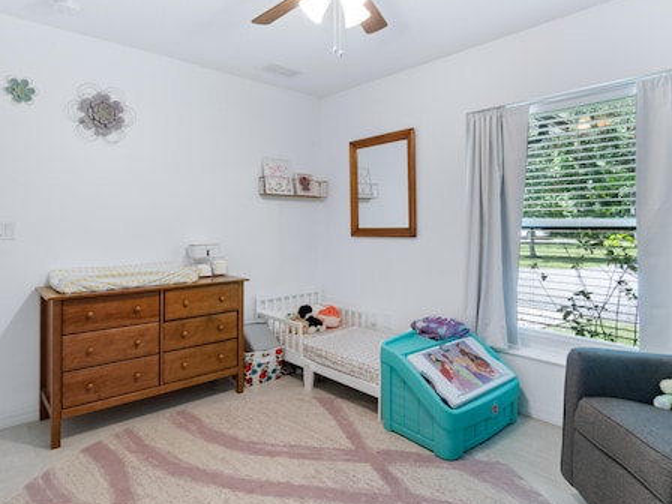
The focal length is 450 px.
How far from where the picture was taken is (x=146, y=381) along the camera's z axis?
2.68 meters

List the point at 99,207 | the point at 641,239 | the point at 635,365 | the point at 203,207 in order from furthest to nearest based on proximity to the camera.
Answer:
the point at 203,207 > the point at 99,207 > the point at 641,239 > the point at 635,365

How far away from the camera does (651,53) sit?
7.89ft

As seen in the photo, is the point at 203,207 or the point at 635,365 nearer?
the point at 635,365

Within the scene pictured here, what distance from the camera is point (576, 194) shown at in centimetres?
280

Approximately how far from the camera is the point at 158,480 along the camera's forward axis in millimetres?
2110

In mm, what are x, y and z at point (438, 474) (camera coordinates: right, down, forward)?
(489, 1071, 2223)

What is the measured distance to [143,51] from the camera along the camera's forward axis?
9.98ft

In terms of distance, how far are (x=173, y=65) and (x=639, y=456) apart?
3.43m

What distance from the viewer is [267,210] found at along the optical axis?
12.6 feet

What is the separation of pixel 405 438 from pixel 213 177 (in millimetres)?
2296

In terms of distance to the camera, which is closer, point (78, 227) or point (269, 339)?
point (78, 227)

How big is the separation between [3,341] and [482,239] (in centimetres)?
300

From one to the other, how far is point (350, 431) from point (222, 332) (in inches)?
42.0

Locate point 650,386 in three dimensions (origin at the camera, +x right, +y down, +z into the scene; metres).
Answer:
(1.35, 0.57, 2.03)

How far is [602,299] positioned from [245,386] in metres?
2.41

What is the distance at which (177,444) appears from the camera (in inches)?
95.9

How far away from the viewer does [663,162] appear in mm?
2369

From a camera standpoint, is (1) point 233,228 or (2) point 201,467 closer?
(2) point 201,467

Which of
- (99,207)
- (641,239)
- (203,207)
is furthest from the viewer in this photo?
(203,207)

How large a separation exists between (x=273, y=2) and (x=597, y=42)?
5.95 ft

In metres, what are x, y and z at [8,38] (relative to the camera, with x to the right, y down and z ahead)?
(-1.92, -1.25, 2.51)

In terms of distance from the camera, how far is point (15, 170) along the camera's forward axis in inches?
101
